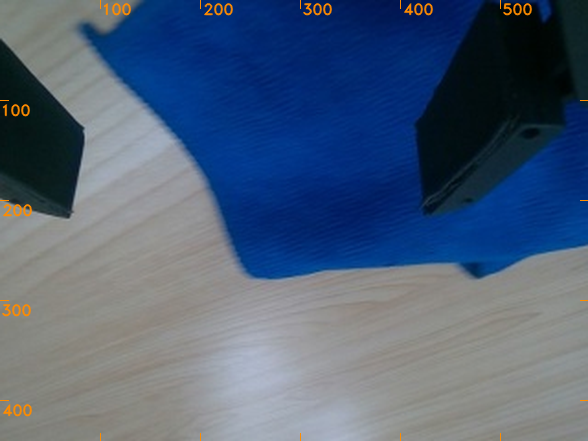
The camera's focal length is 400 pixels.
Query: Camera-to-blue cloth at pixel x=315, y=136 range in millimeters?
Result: Approximately 151 mm
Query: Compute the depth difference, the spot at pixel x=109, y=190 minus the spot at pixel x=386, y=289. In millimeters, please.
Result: Approximately -38 mm
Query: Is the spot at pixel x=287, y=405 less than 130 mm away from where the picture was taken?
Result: No
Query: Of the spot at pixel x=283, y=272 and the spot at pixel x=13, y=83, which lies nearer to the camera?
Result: The spot at pixel x=13, y=83
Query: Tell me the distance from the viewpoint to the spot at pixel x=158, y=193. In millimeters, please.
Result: Approximately 166 mm
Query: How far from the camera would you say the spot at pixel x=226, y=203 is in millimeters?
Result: Approximately 168 mm
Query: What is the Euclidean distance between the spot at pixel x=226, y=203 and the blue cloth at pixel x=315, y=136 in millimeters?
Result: Approximately 47 mm
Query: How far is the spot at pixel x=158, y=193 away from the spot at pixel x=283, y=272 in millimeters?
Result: Approximately 65 mm
